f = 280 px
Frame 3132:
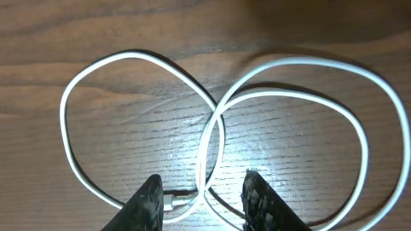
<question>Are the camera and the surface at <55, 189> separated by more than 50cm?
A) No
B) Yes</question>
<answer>A) No</answer>
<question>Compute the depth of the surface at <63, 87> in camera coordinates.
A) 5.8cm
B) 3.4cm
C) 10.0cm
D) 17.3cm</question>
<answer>D) 17.3cm</answer>
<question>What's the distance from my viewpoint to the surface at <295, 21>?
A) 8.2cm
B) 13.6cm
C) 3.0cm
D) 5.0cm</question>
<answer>B) 13.6cm</answer>
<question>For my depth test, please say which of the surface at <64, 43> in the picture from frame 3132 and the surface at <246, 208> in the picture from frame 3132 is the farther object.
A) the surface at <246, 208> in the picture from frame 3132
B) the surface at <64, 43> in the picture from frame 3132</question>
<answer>B) the surface at <64, 43> in the picture from frame 3132</answer>
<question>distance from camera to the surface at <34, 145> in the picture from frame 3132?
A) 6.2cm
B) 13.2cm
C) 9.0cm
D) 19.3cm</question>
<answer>D) 19.3cm</answer>
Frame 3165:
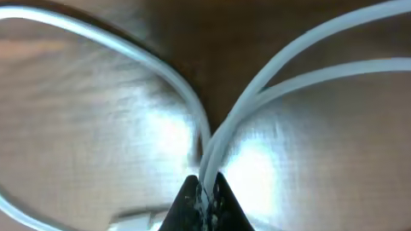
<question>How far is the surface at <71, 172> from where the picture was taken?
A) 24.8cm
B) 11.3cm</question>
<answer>B) 11.3cm</answer>
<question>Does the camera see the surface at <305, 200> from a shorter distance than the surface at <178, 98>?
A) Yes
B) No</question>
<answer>B) No</answer>
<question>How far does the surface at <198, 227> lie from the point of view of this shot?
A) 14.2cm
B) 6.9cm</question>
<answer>B) 6.9cm</answer>
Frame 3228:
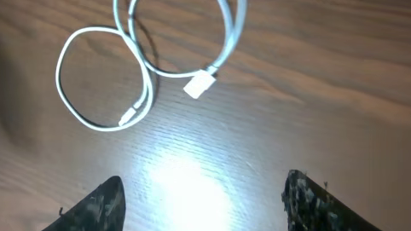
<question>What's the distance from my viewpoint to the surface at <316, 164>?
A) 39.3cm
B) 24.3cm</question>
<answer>B) 24.3cm</answer>
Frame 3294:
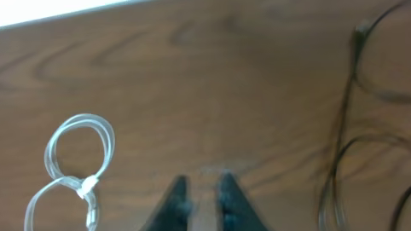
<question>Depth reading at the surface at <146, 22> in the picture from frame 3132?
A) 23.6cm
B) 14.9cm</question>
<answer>B) 14.9cm</answer>
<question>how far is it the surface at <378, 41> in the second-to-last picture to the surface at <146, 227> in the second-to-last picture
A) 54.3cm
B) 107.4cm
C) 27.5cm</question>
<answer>C) 27.5cm</answer>
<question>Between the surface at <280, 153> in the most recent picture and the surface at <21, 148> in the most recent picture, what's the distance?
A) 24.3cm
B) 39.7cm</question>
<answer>B) 39.7cm</answer>
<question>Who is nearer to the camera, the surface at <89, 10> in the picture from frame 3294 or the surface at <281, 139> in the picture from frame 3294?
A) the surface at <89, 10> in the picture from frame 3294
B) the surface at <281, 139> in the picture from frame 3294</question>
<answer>B) the surface at <281, 139> in the picture from frame 3294</answer>
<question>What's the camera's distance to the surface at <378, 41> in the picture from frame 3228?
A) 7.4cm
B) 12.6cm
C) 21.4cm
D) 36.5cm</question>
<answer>C) 21.4cm</answer>
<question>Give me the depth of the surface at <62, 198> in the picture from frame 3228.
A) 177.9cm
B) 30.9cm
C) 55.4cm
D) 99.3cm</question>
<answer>B) 30.9cm</answer>
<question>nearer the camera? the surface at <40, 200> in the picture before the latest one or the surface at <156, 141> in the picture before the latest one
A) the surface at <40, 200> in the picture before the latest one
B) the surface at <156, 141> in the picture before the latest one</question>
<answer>B) the surface at <156, 141> in the picture before the latest one</answer>
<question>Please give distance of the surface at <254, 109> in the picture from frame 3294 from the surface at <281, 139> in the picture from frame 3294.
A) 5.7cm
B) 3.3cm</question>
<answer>A) 5.7cm</answer>
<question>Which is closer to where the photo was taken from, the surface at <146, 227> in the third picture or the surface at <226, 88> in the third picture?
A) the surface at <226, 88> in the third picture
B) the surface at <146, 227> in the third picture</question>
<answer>A) the surface at <226, 88> in the third picture</answer>
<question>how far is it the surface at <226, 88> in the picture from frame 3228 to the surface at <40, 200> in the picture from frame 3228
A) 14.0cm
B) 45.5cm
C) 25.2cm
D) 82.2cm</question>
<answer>C) 25.2cm</answer>
